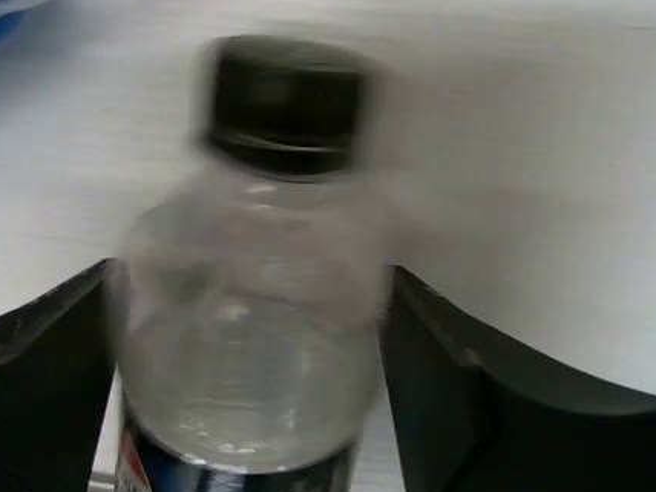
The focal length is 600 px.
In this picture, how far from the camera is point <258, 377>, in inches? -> 4.6 in
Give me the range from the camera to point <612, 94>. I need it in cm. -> 12.4 cm
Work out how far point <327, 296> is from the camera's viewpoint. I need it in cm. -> 12.3 cm
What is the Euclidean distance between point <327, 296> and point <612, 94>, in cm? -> 7.1 cm
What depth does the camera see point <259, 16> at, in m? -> 0.122 m
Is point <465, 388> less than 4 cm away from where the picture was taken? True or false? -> false
